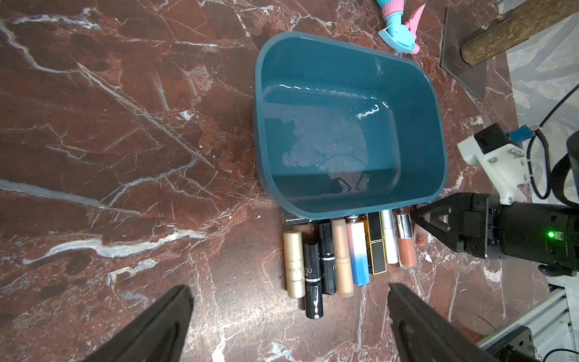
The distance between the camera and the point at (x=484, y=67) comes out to 18.1 inches.
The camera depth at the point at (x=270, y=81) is 9.3 inches.
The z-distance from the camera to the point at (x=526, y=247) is 8.0 inches.
